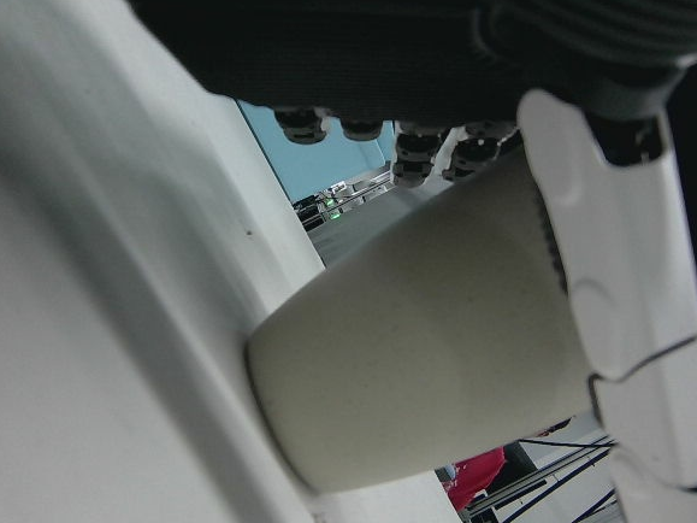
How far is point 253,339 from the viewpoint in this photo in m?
0.17

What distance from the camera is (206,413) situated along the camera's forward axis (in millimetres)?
116

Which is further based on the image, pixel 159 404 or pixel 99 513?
pixel 159 404

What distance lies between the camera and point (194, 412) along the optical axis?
111 millimetres

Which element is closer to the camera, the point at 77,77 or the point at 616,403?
the point at 616,403

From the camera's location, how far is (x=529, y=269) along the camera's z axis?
13.1 centimetres

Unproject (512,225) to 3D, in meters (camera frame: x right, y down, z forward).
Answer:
(0.040, -0.009, 0.135)

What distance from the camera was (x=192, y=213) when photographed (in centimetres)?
18.2

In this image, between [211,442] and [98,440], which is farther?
[211,442]

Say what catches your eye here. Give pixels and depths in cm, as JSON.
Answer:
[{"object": "cup", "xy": [420, 335], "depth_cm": 13.5}]

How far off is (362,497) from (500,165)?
14.1 cm

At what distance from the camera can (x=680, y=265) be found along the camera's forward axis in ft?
0.25

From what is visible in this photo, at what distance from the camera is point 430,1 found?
0.07m

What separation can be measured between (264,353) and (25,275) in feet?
0.27

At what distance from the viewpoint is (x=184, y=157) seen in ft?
0.69

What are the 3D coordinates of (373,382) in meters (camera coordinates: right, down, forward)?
(0.006, 0.030, 0.139)

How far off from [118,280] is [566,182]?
8.2 centimetres

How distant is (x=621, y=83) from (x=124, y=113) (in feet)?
0.47
